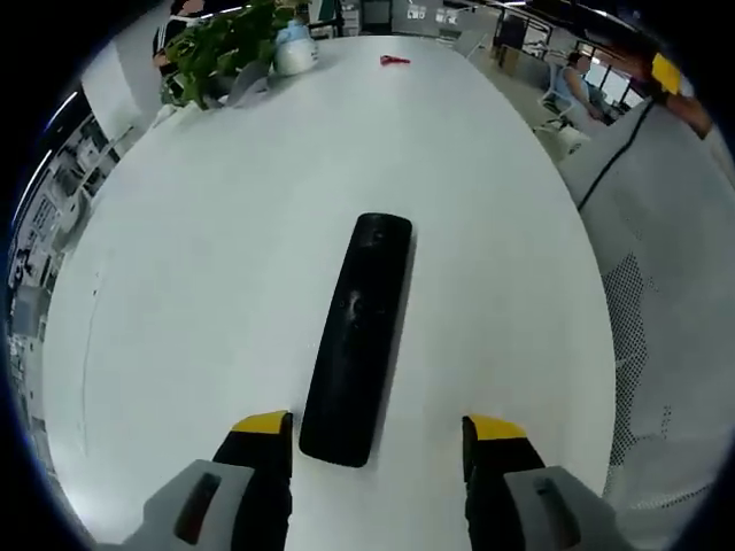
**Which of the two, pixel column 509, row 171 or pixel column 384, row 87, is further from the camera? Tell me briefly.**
The farther one is pixel column 384, row 87.

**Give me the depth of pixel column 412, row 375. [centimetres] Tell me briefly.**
Approximately 13.4 cm.

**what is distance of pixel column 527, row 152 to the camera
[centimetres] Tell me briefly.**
I'd estimate 22.2 cm.

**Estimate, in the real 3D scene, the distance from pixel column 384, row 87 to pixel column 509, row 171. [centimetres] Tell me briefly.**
I'd say 25.8 cm.

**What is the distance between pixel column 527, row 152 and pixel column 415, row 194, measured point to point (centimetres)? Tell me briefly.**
Looks like 18.8 cm.

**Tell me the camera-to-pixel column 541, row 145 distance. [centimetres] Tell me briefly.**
Approximately 23.4 cm.

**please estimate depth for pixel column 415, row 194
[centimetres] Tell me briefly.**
18.5 cm from the camera.

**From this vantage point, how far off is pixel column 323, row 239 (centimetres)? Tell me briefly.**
16.8 cm or so.

